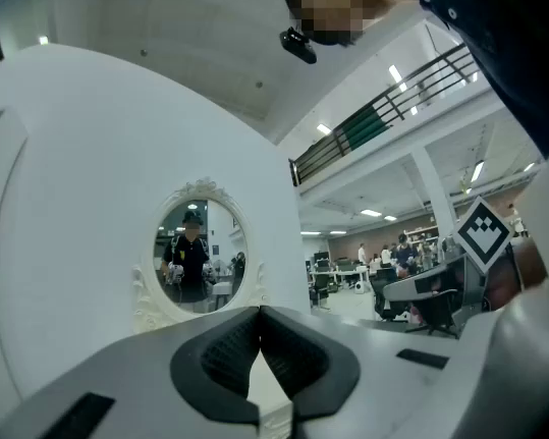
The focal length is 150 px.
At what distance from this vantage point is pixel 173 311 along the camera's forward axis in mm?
530

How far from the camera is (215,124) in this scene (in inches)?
37.72

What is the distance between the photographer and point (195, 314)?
597 mm

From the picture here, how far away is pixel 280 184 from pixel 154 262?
95.0 cm

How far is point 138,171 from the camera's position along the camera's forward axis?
606 mm

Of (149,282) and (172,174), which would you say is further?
(172,174)

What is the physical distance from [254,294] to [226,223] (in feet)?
1.394

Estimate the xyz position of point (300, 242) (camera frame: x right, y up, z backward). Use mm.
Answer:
(195, -170, -1113)

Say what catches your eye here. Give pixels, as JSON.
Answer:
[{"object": "mirror", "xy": [202, 254]}]

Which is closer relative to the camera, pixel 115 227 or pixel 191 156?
pixel 115 227

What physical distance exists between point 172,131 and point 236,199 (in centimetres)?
59.5

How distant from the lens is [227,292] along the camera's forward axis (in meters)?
0.740

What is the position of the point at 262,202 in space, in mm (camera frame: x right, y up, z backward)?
(-79, 114, -997)

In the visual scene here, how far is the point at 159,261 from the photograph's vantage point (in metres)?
0.568

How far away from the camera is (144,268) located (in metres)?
0.511

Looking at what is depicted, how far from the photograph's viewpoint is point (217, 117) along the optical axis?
3.239 ft

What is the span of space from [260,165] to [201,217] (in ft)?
1.896
